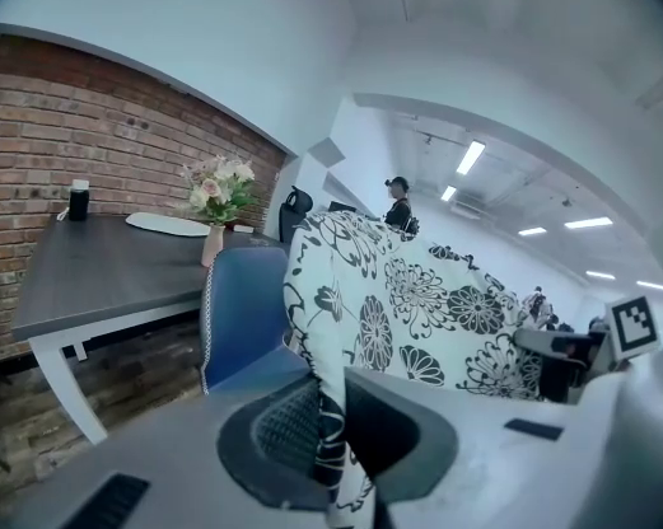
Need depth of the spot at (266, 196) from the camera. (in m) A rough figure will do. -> I'd estimate 1.47 metres.
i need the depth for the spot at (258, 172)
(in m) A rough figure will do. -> It's about 1.31 metres away.
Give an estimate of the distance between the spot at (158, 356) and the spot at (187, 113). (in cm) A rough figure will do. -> My estimate is 136 centimetres.
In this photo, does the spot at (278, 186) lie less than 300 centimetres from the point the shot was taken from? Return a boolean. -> True
